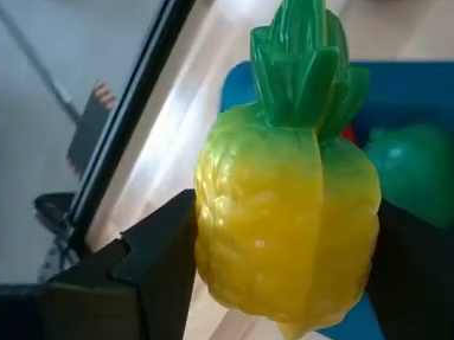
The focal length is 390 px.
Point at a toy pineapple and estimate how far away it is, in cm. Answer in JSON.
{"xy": [289, 207], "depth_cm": 7.6}
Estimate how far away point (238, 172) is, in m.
0.08
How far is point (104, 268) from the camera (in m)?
0.06
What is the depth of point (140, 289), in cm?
6.2
